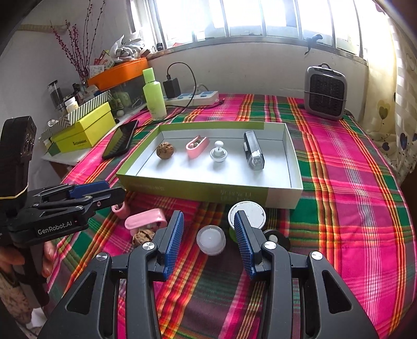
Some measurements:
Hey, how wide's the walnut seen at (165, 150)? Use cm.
about 3.0 cm

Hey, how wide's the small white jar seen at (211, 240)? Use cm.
about 2.7 cm

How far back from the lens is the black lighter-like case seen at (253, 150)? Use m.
about 0.208 m

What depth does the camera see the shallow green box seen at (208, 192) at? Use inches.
about 6.8 in

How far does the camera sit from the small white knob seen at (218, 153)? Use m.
about 0.231 m

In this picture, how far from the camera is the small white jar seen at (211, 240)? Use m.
about 0.139 m

